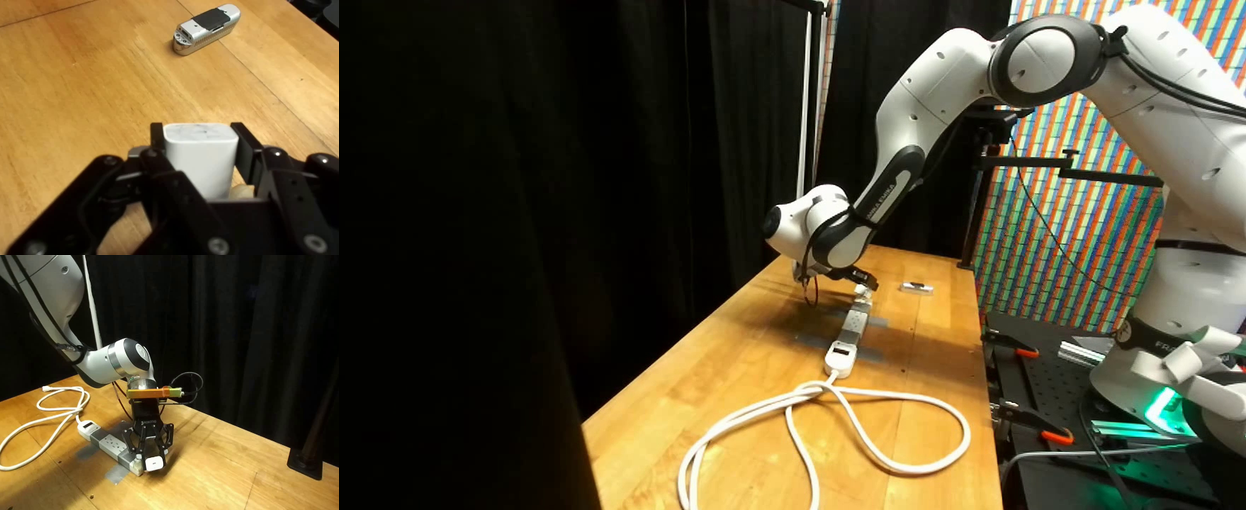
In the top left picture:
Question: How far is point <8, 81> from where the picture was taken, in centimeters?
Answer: about 22 cm

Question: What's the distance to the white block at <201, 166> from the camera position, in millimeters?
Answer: about 150 mm

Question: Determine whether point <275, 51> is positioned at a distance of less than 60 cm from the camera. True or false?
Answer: true

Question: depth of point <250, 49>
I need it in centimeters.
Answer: about 30 cm

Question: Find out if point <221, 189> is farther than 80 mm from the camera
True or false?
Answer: true

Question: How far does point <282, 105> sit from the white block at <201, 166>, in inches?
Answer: about 6 in

